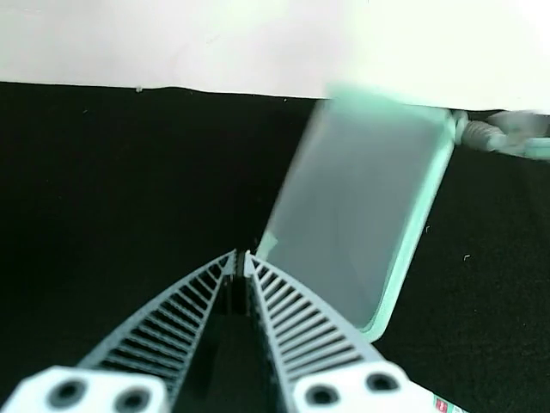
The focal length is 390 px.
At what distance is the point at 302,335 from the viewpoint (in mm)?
92

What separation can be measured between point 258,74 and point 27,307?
0.327 m

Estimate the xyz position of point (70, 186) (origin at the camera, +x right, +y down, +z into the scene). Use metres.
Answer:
(-0.185, -0.015, 0.374)

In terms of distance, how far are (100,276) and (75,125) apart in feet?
0.546

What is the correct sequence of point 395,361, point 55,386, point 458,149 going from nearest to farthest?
point 55,386 < point 395,361 < point 458,149

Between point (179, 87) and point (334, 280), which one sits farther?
point (179, 87)

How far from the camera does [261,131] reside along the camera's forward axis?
42.1 centimetres

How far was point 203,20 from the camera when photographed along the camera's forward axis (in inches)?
17.12

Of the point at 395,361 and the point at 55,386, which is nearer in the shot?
the point at 55,386

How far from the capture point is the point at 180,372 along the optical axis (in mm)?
84

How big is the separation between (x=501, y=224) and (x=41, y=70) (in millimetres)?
512

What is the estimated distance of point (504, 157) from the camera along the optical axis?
434mm

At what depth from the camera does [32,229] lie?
0.351 m

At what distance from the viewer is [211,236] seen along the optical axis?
14.27 inches

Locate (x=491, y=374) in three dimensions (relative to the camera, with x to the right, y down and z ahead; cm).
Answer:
(19.2, 14.7, 33.1)

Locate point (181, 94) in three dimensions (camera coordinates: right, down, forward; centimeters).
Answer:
(-9.3, -11.9, 43.4)

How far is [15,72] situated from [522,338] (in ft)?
1.868

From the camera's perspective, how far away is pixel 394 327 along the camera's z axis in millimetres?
342

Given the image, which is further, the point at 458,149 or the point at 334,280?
the point at 458,149

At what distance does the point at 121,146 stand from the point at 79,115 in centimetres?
6.0

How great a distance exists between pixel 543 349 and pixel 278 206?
26.9 cm

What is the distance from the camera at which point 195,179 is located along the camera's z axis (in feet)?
1.272

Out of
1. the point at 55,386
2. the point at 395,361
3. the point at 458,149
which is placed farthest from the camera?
the point at 458,149
